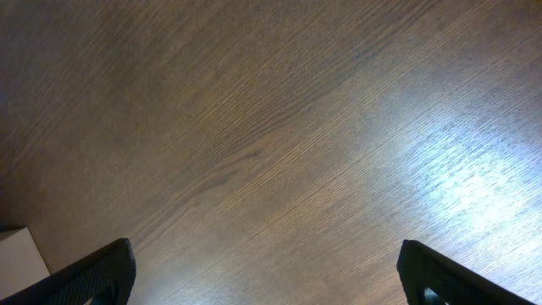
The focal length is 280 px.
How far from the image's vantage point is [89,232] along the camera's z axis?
0.341m

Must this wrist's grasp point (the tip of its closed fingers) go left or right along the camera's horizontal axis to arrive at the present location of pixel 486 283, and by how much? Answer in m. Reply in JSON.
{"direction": "right", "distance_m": 0.051}

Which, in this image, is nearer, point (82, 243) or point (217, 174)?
point (217, 174)

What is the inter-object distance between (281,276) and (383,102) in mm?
235

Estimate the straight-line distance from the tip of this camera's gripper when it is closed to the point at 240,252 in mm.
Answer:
257

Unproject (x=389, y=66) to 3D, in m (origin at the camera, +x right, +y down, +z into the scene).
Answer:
(0.118, -0.083, 0.267)

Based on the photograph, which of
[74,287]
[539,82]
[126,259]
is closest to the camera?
[74,287]

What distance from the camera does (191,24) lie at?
268 mm

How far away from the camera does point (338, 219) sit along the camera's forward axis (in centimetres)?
31.3

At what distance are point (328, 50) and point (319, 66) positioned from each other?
1.7 centimetres

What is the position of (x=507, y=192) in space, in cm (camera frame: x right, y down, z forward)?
(25.7, 4.4, 29.2)

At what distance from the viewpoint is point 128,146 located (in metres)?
0.307

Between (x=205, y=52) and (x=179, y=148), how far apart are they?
10.6 centimetres

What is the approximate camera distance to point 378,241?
318 millimetres

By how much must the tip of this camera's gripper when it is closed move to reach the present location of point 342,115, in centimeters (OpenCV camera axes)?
(7.6, -7.2, 18.7)

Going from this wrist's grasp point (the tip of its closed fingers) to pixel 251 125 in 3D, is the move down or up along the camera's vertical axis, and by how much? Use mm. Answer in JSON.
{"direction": "up", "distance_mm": 62}

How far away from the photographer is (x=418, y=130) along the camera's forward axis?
28.1cm

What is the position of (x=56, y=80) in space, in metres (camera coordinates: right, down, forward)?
(-0.228, -0.077, 0.292)

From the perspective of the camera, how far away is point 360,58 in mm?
266

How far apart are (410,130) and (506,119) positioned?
9.3cm

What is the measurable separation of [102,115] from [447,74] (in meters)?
0.360

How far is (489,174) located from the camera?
0.288 m

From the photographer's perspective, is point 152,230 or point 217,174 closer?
point 217,174

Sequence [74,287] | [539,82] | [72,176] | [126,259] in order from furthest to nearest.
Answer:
1. [72,176]
2. [539,82]
3. [126,259]
4. [74,287]

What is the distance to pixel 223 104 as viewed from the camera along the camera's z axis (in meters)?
0.287

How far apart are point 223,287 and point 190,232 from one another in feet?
0.283

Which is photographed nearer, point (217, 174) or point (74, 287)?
point (74, 287)
